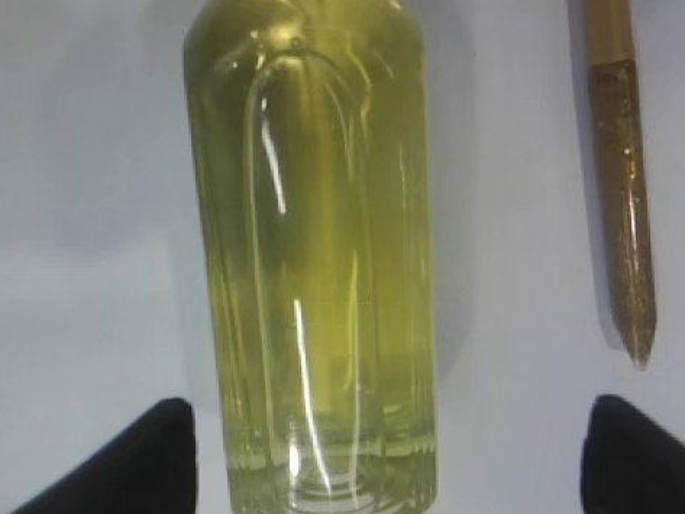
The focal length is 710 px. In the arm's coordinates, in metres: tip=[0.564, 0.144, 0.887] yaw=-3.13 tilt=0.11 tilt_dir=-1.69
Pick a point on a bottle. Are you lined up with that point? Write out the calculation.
Bottle: at (304, 49)
Where the gripper would land: (383, 315)
Error right in the picture: about -0.019 m
Error up in the picture: about 0.065 m
Picture right, in the arm's axes = (cos(yaw), sin(yaw)) = (cos(-3.13), sin(-3.13)) = (-1.000, -0.012)
Picture up, in the arm's axes = (-sin(yaw), cos(yaw)) = (0.012, -1.000)
Move = error right * picture right + error up * picture up = -0.019 * (-1.000, -0.012) + 0.065 * (0.012, -1.000) = (0.020, -0.065) m
Goal = tip + move = (0.564, 0.144) + (0.020, -0.065) = (0.584, 0.079) m
Distance to move = sqrt(0.020^2 + (-0.065)^2) = 0.068 m
Lined up (within 0.02 m)? 0.068 >= 0.02, so no
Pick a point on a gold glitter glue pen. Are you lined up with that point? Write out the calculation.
Gold glitter glue pen: at (613, 90)
Where the gripper would land: (383, 315)
Error right in the picture: about 0.069 m
Error up in the picture: about 0.055 m
Picture right, in the arm's axes = (cos(yaw), sin(yaw)) = (cos(-3.13), sin(-3.13)) = (-1.000, -0.012)
Picture up, in the arm's axes = (-sin(yaw), cos(yaw)) = (0.012, -1.000)
Move = error right * picture right + error up * picture up = 0.069 * (-1.000, -0.012) + 0.055 * (0.012, -1.000) = (-0.068, -0.056) m
Goal = tip + move = (0.564, 0.144) + (-0.068, -0.056) = (0.496, 0.088) m
Distance to move = sqrt((-0.068)^2 + (-0.056)^2) = 0.088 m
Lined up (within 0.02 m)? 0.088 >= 0.02, so no
